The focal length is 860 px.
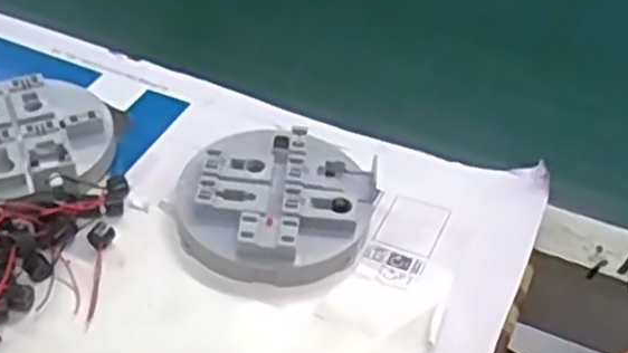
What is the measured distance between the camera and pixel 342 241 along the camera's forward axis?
17.07 inches

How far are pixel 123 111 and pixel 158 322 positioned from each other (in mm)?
164

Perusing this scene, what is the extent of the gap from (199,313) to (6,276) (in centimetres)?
9.4

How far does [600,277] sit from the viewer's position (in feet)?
1.480

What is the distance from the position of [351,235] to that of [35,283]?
0.158 metres

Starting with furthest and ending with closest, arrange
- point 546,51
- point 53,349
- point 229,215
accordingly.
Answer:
point 546,51 > point 229,215 > point 53,349

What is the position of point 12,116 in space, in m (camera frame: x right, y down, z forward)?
(-0.167, -0.033, 0.471)

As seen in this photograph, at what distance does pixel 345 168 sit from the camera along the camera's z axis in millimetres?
468

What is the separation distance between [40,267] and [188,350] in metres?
0.086

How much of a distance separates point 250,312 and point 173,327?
0.124 ft

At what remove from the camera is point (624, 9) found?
838 millimetres

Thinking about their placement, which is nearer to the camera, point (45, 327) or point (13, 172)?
point (45, 327)

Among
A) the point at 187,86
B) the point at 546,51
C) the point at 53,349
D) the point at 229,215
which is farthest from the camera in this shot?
the point at 546,51

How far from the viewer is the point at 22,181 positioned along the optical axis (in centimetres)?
44.0

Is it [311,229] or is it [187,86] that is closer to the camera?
[311,229]

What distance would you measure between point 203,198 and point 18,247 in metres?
0.094

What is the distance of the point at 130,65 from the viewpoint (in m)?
0.553

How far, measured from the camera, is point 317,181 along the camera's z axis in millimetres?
454

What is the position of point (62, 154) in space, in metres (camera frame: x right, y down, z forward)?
(-0.137, -0.012, 0.459)

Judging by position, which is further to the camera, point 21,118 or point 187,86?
point 187,86

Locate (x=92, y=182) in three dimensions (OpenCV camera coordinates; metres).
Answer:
(-0.118, 0.003, 0.453)

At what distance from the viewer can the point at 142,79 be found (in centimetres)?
54.4

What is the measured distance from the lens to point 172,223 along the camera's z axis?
450mm
